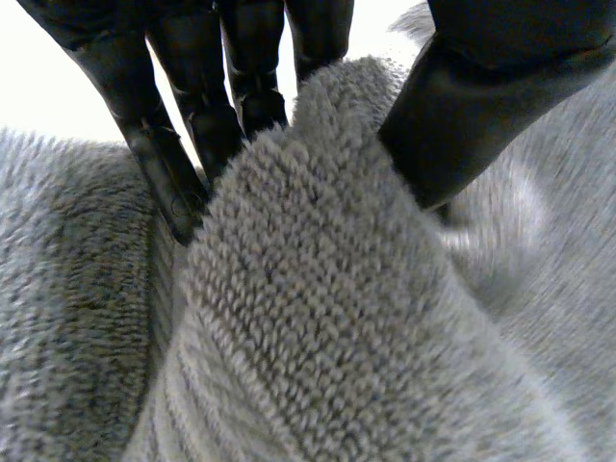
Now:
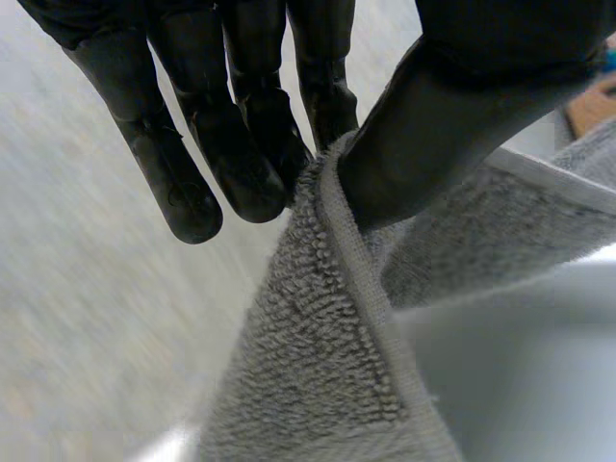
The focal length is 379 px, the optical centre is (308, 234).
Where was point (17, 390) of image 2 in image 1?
out of view
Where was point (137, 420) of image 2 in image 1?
out of view
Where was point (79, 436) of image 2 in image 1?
out of view
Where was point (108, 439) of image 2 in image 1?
out of view
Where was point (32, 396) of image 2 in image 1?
out of view
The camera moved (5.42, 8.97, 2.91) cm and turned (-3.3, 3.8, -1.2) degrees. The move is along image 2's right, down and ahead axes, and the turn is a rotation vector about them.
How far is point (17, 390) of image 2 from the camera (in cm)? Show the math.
In image 1: out of view, so can't triangulate
Depth by eye ≈ 43.9 cm
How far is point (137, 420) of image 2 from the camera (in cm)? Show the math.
In image 1: out of view, so can't triangulate
Depth by eye ≈ 49.7 cm
